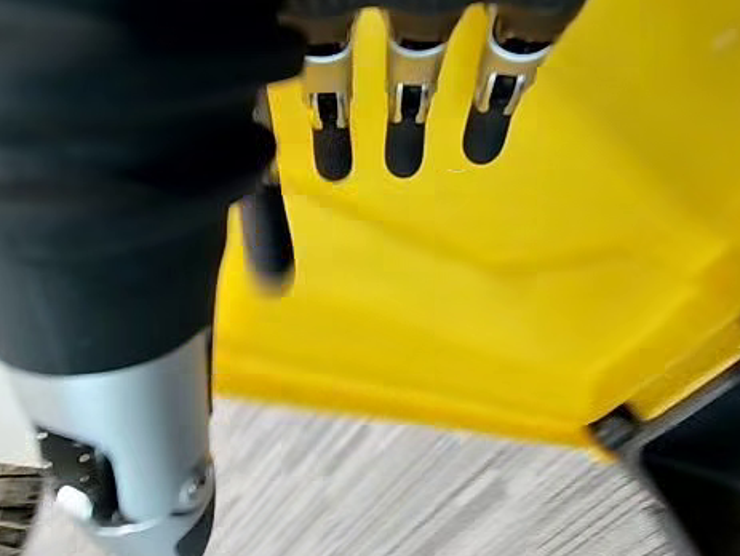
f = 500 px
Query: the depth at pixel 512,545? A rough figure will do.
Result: 773 millimetres
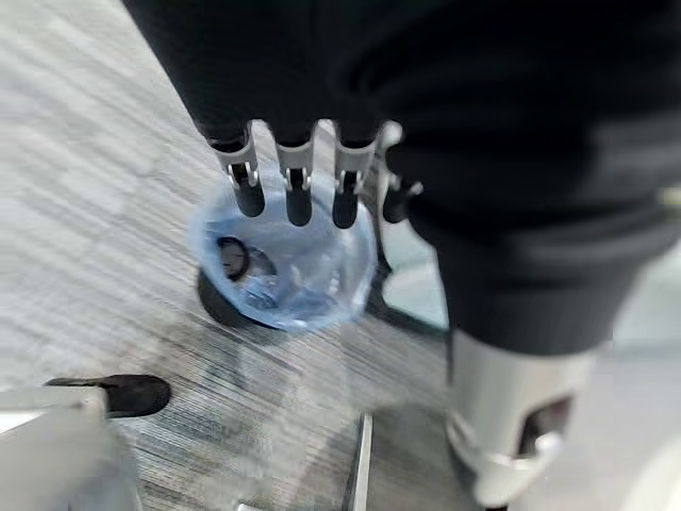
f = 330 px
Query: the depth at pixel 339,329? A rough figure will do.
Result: 742 millimetres
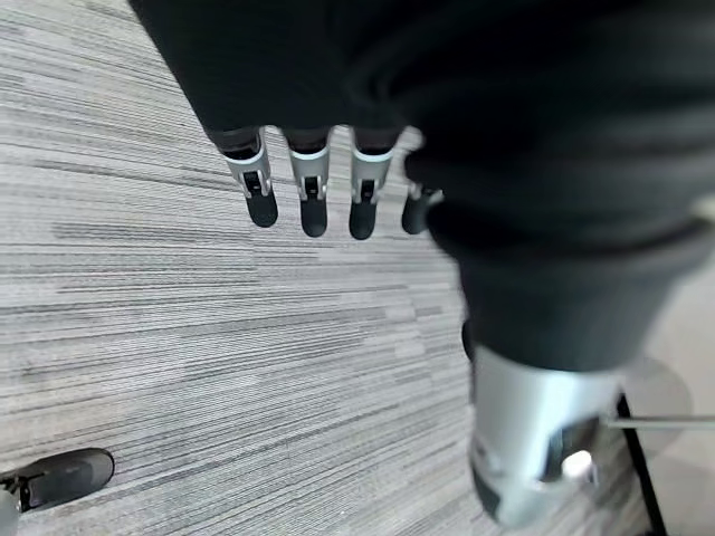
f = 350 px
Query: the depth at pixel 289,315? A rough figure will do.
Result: 717 millimetres
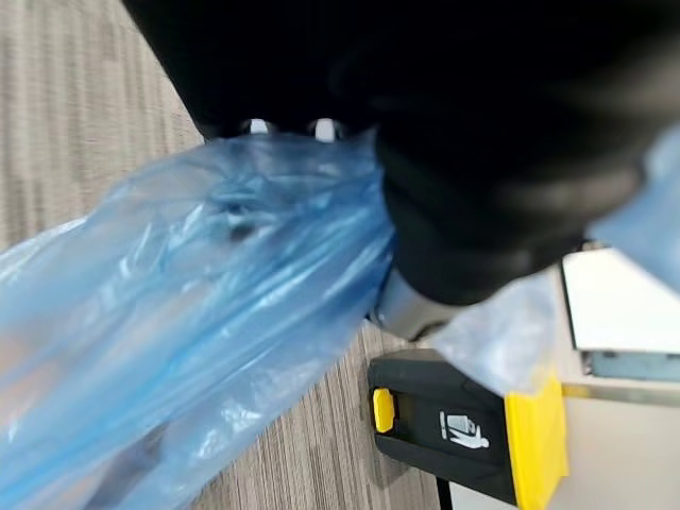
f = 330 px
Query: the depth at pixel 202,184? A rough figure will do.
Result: 106 millimetres
